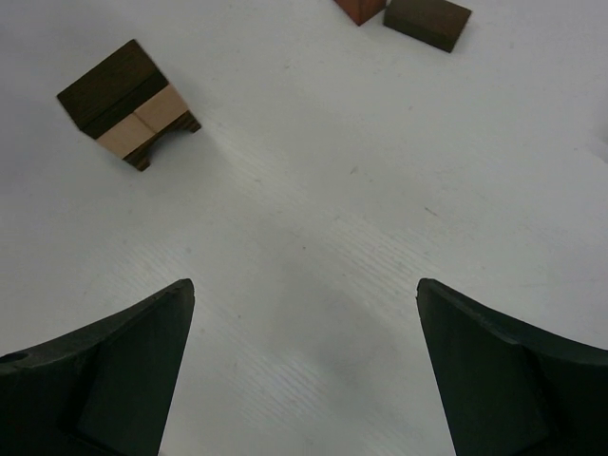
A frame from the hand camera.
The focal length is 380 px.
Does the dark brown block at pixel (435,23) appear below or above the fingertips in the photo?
Above
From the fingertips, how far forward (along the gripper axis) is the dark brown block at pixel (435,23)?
About 21.7 cm
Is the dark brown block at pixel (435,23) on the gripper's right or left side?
Right
